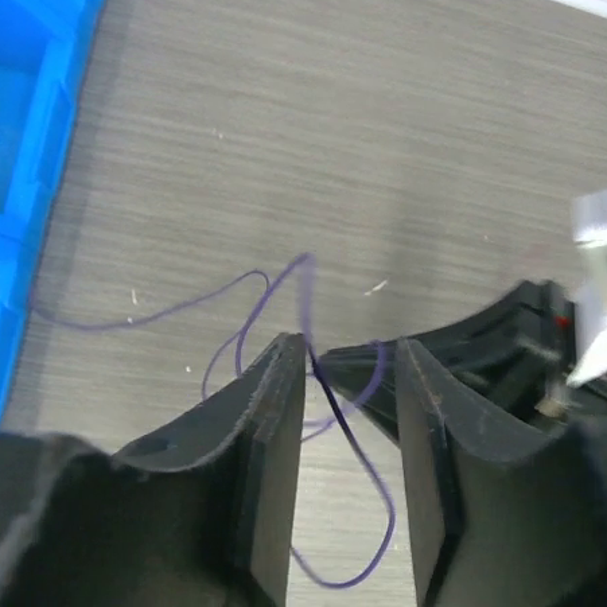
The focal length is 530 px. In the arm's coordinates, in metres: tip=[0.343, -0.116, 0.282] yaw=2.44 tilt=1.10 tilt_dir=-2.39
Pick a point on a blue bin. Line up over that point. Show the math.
Blue bin: pixel (11, 22)
Going straight down, the gripper lands at: (269, 382)
Gap right in the image ≈ -0.181 m
Gap up in the image ≈ 0.228 m
Image right, in the arm's axes = (cos(yaw), sin(yaw)) = (cos(2.44), sin(2.44)) = (-0.764, 0.645)
Image up, in the arm's axes = (-sin(yaw), cos(yaw)) = (-0.645, -0.764)
Move = gap right × image right + gap up × image up = -0.181 × (-0.764, 0.645) + 0.228 × (-0.645, -0.764) = (-0.009, -0.291) m
New position = tip + move = (0.343, -0.116) + (-0.009, -0.291) = (0.334, -0.407) m
Length of the move = √((-0.009)² + (-0.291)²) = 0.291 m
Lined up before moving (within 0.02 m)? 0.291 ≥ 0.02, so no
